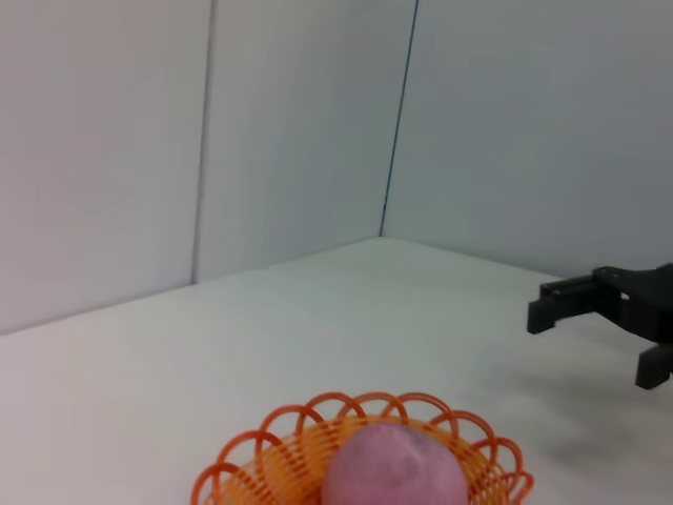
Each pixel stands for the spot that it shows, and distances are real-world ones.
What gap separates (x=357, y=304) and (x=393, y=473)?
0.344 metres

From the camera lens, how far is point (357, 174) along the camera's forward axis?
809mm

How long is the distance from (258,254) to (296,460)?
0.390 meters

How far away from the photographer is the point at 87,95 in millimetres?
475

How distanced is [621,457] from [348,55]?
0.509 meters

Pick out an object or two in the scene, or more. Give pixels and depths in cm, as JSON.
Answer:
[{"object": "basket", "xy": [264, 463], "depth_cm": 30.1}]

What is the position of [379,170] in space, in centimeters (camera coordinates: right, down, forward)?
(6.6, -11.3, 85.5)

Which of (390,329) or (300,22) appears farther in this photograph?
(300,22)

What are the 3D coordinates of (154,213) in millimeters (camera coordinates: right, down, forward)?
(-151, -37, 553)

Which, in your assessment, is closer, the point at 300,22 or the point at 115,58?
the point at 115,58

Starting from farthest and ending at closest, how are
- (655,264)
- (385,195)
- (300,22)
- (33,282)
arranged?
(385,195) → (655,264) → (300,22) → (33,282)

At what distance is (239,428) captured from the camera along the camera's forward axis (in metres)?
0.378

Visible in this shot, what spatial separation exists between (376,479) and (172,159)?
368mm

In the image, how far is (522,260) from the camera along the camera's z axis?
2.718 ft

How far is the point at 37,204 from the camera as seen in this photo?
46.6 centimetres

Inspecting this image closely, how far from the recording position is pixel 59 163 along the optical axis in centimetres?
47.1

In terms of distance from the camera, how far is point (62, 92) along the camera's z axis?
0.459 m

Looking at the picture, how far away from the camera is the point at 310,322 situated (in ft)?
1.822
